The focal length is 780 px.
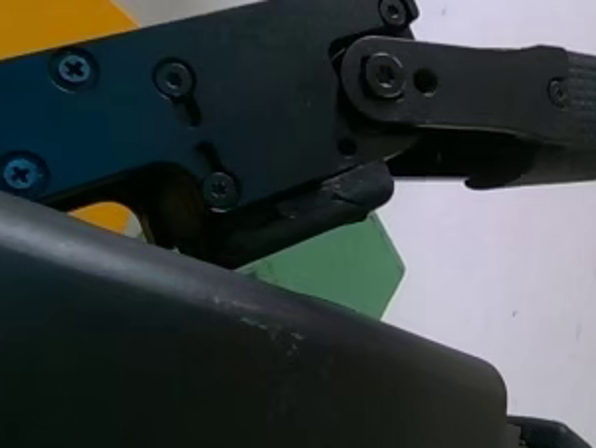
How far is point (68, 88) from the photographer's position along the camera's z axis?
0.08m

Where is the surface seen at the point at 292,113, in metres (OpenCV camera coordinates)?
(-0.001, -0.012, 0.089)

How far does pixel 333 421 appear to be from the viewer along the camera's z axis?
0.248 feet

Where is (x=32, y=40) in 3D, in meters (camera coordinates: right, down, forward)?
(-0.042, -0.030, 0.132)

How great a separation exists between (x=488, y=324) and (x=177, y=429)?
333 millimetres

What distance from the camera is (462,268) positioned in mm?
358

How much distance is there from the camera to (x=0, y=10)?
128 millimetres

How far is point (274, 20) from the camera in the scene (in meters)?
0.09

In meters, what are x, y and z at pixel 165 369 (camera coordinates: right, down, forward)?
(-0.010, 0.011, 0.065)

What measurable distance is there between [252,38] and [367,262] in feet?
0.42

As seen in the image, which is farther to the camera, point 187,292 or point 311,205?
point 311,205

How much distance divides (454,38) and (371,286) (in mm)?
172

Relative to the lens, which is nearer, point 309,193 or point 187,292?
point 187,292

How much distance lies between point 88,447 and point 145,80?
0.04 metres

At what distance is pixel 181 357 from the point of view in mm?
66

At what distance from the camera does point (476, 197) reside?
369mm

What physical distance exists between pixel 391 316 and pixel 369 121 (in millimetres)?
224

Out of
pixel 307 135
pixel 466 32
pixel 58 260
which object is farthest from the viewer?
pixel 466 32

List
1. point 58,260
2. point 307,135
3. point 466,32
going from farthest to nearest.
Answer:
point 466,32 → point 307,135 → point 58,260

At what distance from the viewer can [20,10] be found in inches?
5.15

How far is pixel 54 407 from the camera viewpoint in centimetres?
6.0

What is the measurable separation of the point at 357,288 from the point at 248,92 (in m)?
0.12

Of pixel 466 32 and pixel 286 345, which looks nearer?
pixel 286 345
